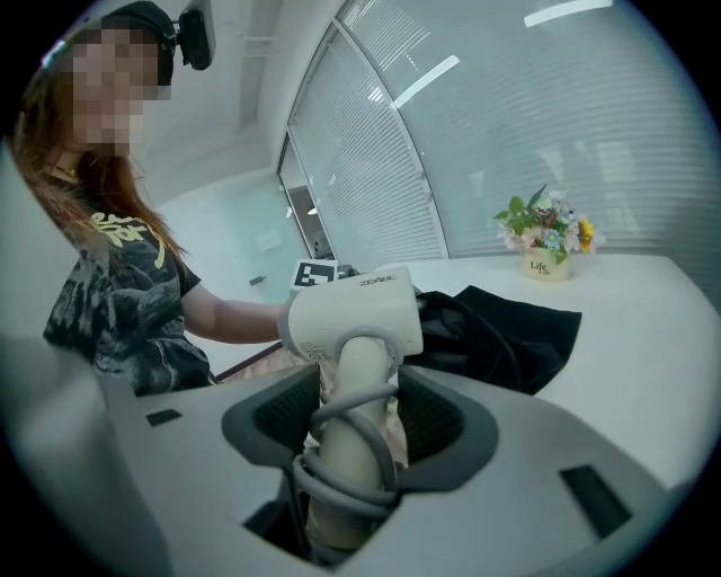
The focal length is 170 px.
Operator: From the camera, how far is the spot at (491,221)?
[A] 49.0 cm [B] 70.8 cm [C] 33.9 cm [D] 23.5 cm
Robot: [A] 49.0 cm
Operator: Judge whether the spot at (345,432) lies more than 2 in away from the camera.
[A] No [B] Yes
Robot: [B] Yes
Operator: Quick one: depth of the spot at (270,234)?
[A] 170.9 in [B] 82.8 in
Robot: [B] 82.8 in
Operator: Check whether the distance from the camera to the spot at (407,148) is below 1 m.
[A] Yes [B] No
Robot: [A] Yes
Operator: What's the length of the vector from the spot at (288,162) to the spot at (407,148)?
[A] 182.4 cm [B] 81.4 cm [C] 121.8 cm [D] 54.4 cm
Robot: [A] 182.4 cm
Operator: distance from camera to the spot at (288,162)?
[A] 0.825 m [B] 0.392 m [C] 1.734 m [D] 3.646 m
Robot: [C] 1.734 m
